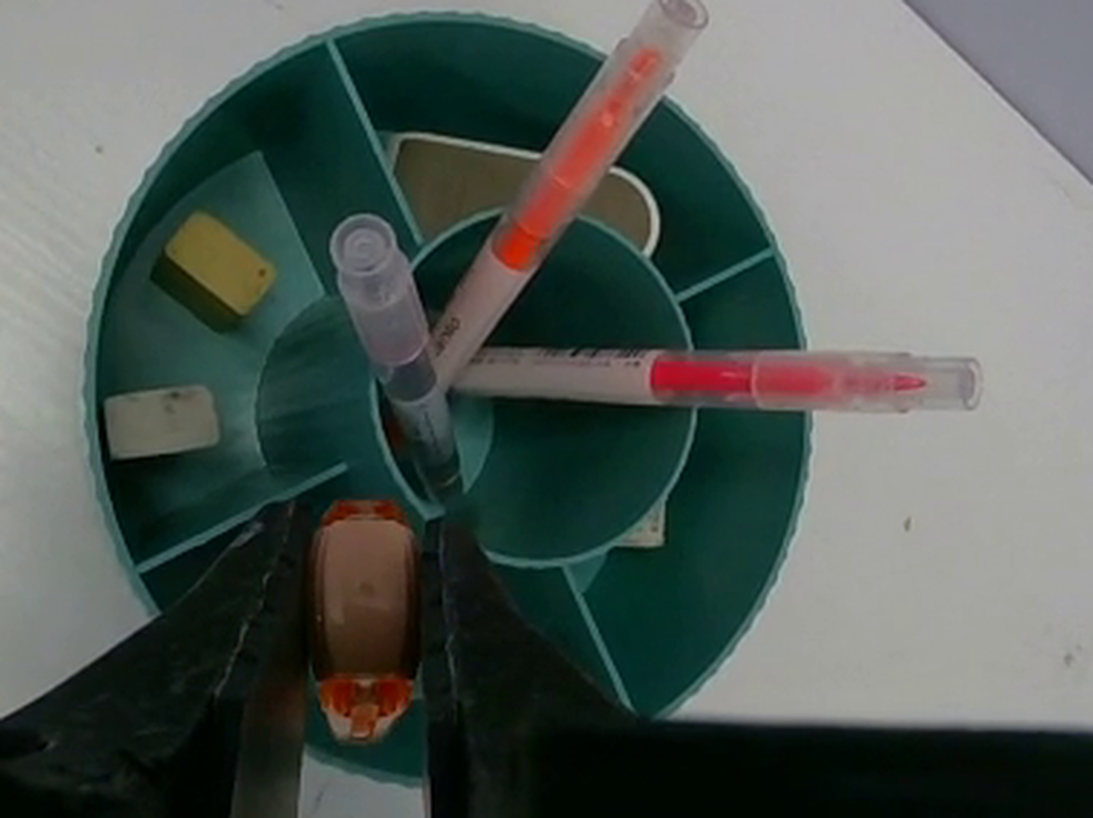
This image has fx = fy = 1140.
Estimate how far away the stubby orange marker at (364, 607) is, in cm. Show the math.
Real size ≈ 2.9 cm
Endpoints: (364, 501), (364, 741)
Size in pixels = 741 - 501 = 240 px
Depth = focal length * real size / size in pixels = 1140 * 2.9 / 240 = 13.8 cm
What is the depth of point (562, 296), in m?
0.218
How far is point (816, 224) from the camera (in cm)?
35.9
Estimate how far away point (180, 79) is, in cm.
29.7
